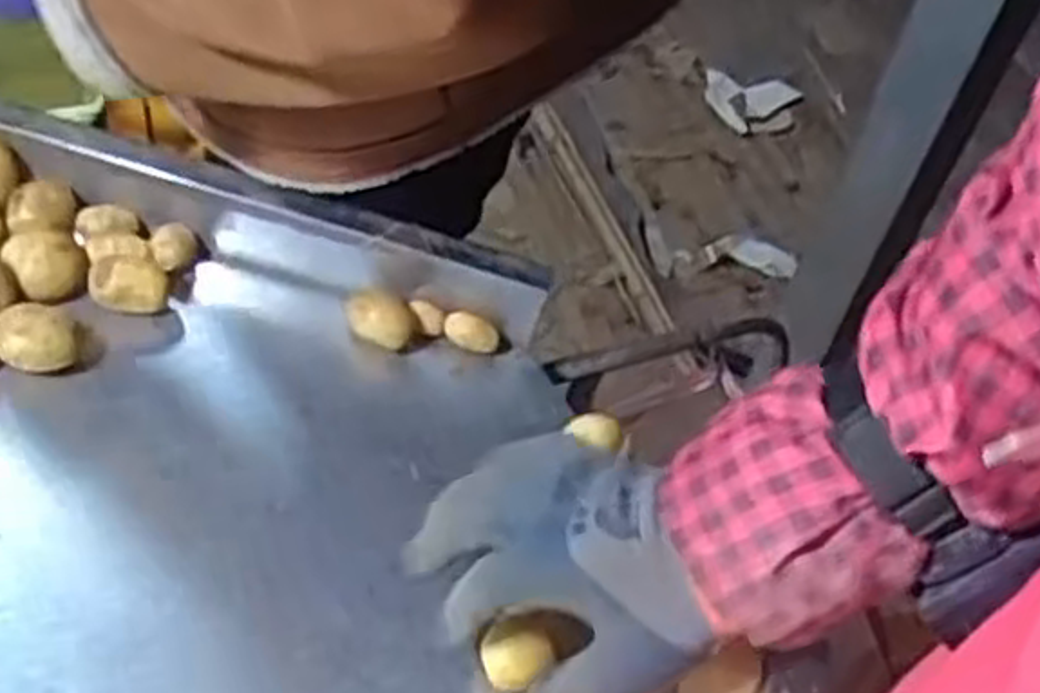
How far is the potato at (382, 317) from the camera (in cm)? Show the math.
Edges: (347, 321), (417, 321)
Physical size: about 4.2 cm
Size in pixels = 417 - 347 = 70 px
Focal length: about 1240 px
Depth = focal length * physical size / size in pixels = 1240 * 4.2 / 70 = 74.4 cm
